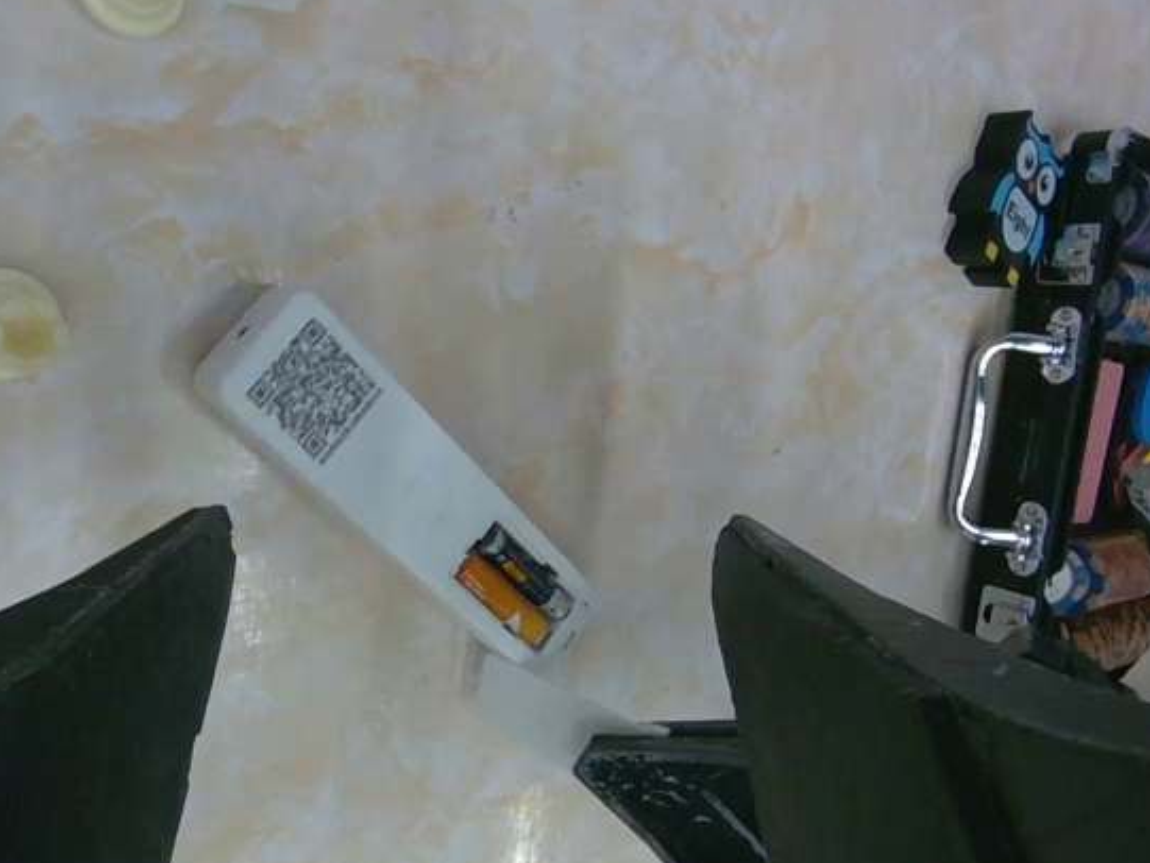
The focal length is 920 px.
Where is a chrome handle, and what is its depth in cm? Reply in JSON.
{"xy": [1053, 345], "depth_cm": 42.9}
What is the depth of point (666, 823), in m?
0.247
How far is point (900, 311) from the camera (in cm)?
40.4
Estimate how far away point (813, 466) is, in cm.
38.7
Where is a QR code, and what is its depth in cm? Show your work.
Location: (313, 387)
Endpoints: (279, 358), (355, 426)
Size in pixels = √((355 − 279)² + (426 − 358)²) = 102 px
Actual size ≈ 2.6 cm
Depth = focal length × actual size / size in pixels = 920 × 2.6 / 102 = 23.5 cm
